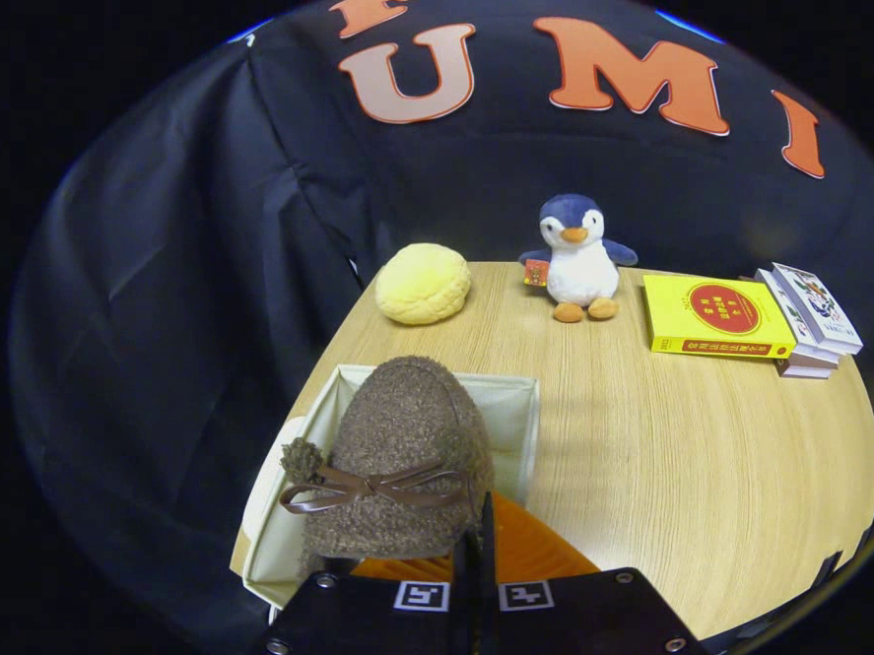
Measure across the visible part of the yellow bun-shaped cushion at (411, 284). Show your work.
Physical span ≈ 16.4 cm
Edge pixels: (373, 284), (471, 284)
Span in the image = 471 − 373 = 98 px
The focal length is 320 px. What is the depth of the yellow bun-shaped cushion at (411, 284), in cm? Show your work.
Depth = focal length × physical span / span in the image = 320 × 16.4 / 98 = 53.6 cm
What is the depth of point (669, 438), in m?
0.360
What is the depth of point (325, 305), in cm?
87.8
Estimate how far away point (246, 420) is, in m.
0.699
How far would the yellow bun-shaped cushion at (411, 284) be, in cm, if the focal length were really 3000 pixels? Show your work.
Depth = focal length × physical span / span in the image = 3000 × 16.4 / 98 = 502.0 cm
